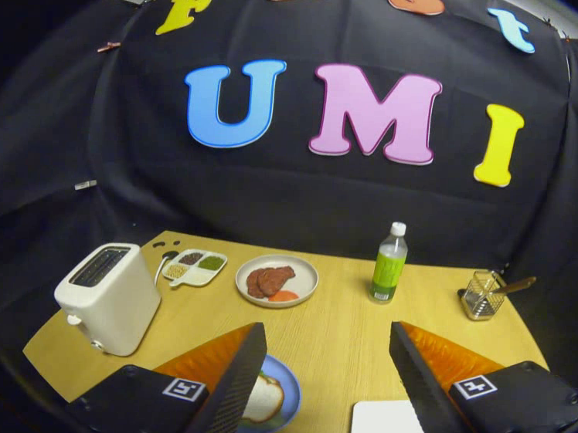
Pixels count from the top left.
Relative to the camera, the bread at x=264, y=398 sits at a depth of 26.8 centimetres.
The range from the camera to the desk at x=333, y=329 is 44.6 centimetres.
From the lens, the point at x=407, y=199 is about 66.7 centimetres away.
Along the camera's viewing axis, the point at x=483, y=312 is 39.9 centimetres out.
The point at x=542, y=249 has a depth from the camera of 53.7 centimetres.
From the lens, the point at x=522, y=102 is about 45.8 centimetres away.
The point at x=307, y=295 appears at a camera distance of 52.4 centimetres.
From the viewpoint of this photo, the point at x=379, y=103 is 58.3 centimetres away.
